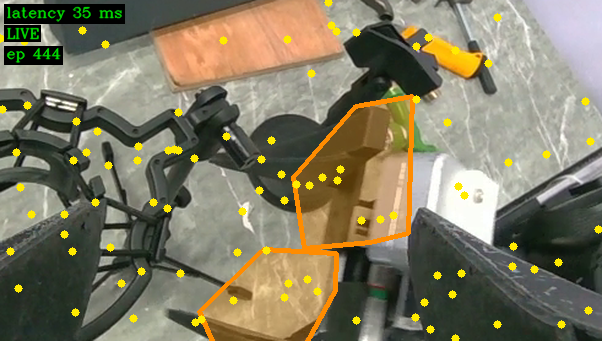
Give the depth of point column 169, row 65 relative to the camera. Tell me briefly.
Around 0.548m.
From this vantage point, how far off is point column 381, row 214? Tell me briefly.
I'd say 0.193m.
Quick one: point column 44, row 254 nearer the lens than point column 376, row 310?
yes
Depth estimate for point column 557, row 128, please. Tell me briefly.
Estimated at 0.771m.
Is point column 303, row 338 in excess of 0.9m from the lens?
no
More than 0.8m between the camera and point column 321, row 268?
no
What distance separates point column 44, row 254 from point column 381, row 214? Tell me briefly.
I'd say 0.117m.
